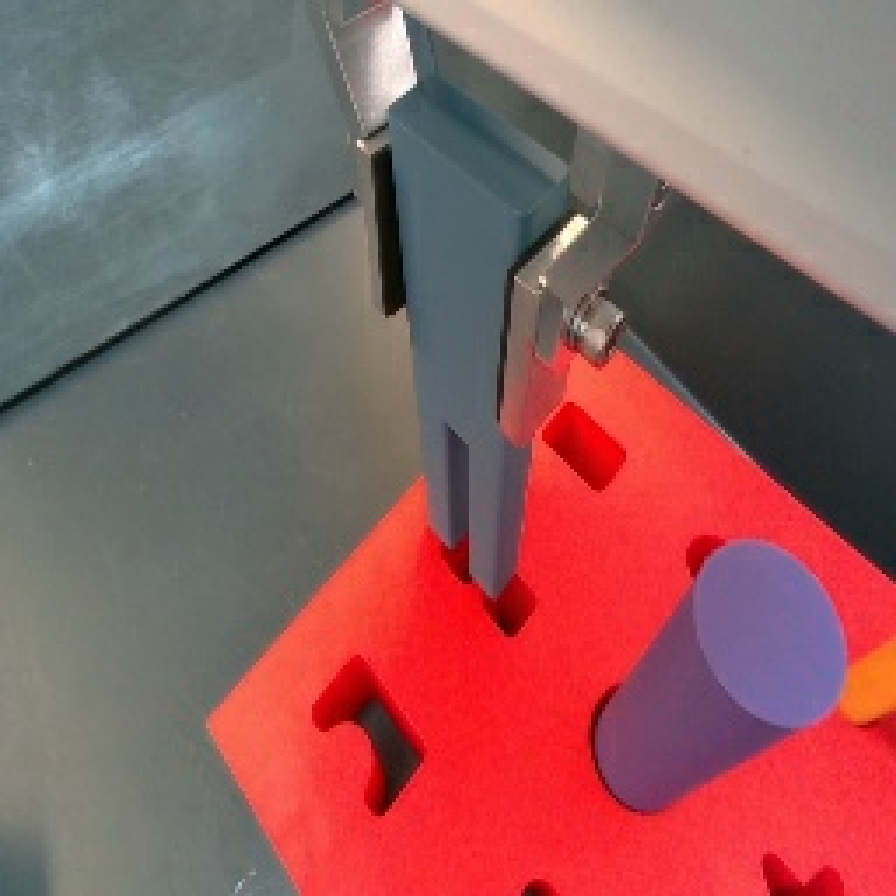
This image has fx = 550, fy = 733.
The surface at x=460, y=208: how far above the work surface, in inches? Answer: 7.5 in
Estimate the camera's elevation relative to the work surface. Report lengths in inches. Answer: 10.6 in
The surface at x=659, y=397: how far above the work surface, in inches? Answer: 1.9 in
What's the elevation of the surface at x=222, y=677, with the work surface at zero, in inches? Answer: 0.0 in
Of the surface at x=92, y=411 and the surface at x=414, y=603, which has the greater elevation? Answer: The surface at x=414, y=603
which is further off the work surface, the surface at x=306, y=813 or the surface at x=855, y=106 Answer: The surface at x=855, y=106
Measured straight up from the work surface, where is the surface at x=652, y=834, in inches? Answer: 2.0 in
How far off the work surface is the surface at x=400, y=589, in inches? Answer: 1.9 in
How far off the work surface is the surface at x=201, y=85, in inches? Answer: 2.5 in
